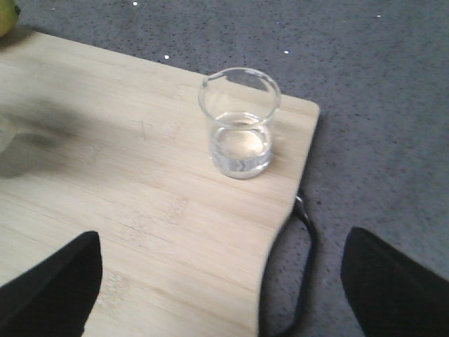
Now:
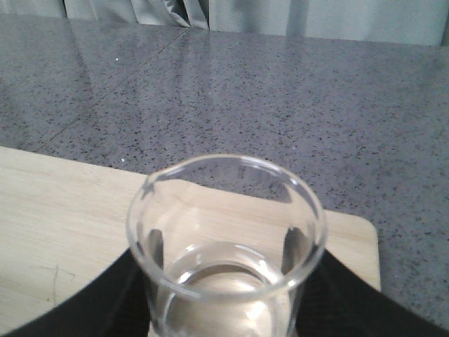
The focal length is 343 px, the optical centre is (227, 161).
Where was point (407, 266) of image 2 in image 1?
[337, 132]
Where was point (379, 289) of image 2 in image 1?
[309, 139]
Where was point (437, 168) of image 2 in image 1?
[383, 71]
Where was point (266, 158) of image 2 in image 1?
[265, 60]
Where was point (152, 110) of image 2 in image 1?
[183, 14]
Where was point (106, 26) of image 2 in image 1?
out of view
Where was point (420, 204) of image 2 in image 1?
[359, 96]
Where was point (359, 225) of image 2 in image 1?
[310, 107]
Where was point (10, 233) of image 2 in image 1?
[112, 102]
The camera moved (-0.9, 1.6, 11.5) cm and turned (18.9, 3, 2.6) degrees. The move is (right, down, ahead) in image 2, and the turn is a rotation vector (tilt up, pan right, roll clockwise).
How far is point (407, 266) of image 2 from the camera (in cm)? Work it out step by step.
In image 1: (337, 132)
Lens distortion: small
With the camera's turn undone = (337, 132) rotated by (-18.9, -3, -2.6) degrees = (321, 242)
Parallax in x = 321 - 407 = -86 px
Pixels from centre = 321 - 227 = 94 px
Depth = (focal length * move right - pixels from centre * move ahead) / parallax = (343 * (-0.9) - 94 * 11.5) / (-86) = (-308.7 - 1081) / (-86) = -1389.7 / (-86) = 16.2 cm
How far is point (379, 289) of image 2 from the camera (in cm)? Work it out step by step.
In image 1: (309, 139)
Lens distortion: small
With the camera's turn undone = (309, 139) rotated by (-18.9, -3, -2.6) degrees = (294, 251)
Parallax in x = 294 - 379 = -85 px
Pixels from centre = 294 - 227 = 67 px
Depth = (focal length * move right - pixels from centre * move ahead) / parallax = (343 * (-0.9) - 67 * 11.5) / (-85) = (-308.7 - 770.5) / (-85) = -1079.2 / (-85) = 12.7 cm
